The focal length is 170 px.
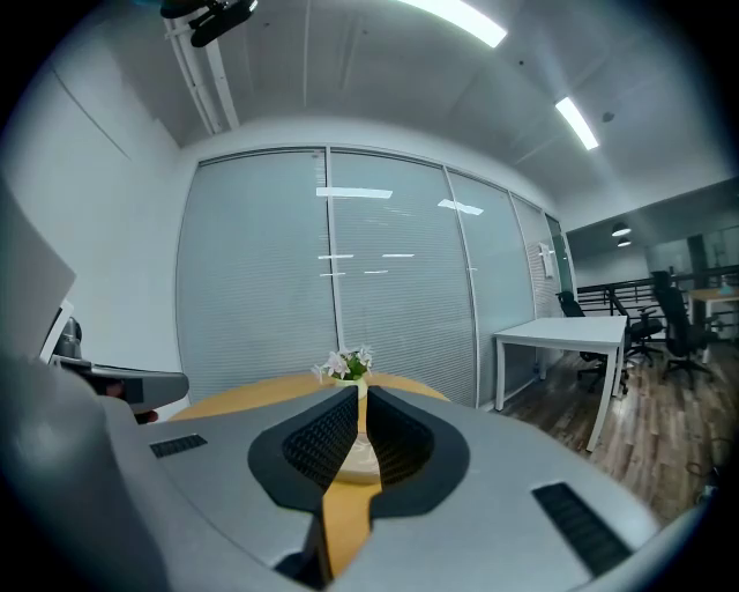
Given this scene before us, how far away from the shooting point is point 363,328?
3.504 ft

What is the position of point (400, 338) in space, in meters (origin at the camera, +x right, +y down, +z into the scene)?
(0.216, 0.238, 1.125)

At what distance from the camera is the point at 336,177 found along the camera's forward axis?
3.531ft

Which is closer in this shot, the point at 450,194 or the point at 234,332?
the point at 234,332

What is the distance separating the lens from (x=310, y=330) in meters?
0.98

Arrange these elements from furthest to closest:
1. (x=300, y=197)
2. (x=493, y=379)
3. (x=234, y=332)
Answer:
(x=493, y=379) → (x=300, y=197) → (x=234, y=332)

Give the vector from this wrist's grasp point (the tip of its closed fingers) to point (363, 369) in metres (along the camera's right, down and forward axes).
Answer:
(-0.008, 0.190, 0.501)

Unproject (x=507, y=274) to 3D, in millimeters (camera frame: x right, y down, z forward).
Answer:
(1394, -273, 1457)

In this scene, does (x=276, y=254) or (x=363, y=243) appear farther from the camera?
(x=363, y=243)

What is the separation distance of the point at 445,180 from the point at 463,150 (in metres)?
0.73

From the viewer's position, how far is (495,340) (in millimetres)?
1355

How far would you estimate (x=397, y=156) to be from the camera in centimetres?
121.2

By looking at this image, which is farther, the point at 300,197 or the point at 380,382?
the point at 300,197

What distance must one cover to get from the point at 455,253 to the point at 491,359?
982 mm

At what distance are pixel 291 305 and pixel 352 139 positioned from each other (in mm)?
1397

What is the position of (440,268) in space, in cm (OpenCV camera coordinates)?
(54.7, -24.8, 123.6)

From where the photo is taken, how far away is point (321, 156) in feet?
3.47

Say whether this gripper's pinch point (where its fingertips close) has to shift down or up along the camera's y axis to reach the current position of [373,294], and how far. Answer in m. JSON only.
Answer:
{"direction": "up", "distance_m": 0.101}

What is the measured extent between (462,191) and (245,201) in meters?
1.81

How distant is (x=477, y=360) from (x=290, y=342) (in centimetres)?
141.2

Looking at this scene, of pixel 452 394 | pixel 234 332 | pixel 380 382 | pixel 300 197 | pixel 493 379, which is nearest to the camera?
pixel 380 382

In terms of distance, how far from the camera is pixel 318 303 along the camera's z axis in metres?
1.01

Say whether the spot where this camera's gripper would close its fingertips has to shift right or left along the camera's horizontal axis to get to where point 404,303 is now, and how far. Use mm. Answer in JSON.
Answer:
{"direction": "right", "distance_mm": 256}

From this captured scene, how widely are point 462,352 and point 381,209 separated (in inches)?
48.50

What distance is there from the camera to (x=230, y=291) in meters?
0.88

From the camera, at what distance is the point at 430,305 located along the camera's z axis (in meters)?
1.19

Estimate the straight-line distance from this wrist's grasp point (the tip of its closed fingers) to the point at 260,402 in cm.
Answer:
70.0
